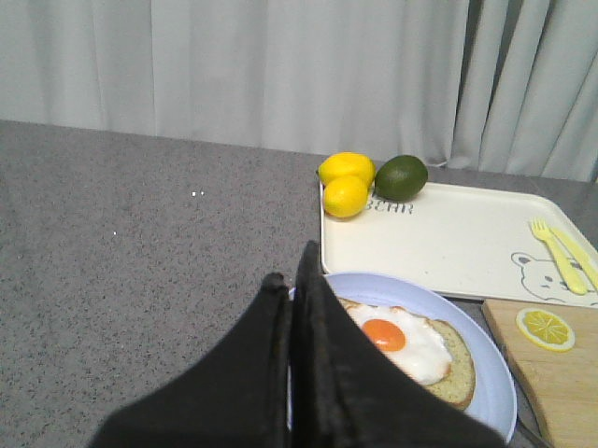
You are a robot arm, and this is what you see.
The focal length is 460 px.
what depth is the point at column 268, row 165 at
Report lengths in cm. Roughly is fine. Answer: Approx. 77 cm.
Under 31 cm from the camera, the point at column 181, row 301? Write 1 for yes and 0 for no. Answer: 0
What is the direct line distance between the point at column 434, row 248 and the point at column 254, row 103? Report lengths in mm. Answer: Approx. 386 mm.
